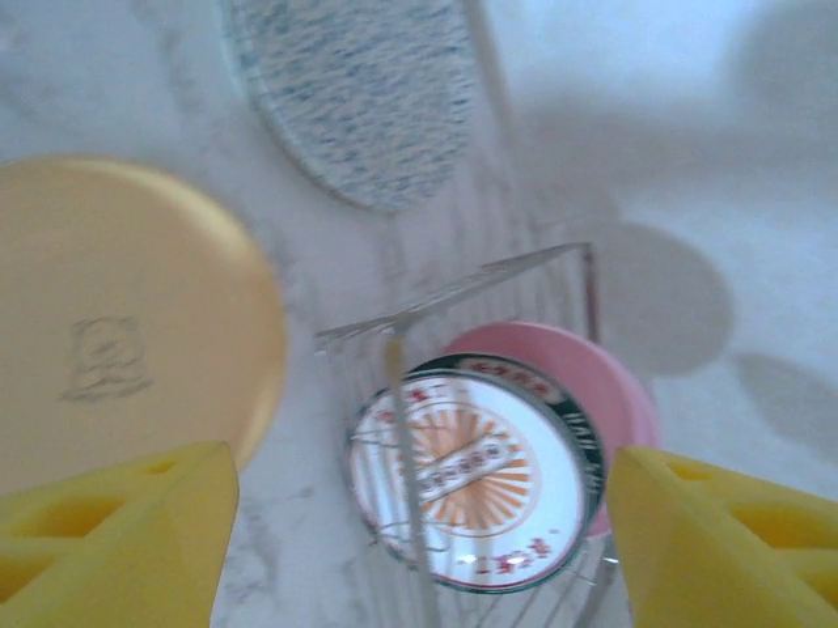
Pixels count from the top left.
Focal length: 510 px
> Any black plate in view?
no
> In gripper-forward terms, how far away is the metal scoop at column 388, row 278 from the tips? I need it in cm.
I can't find the metal scoop in this picture.
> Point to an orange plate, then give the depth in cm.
column 118, row 327, 27.7 cm
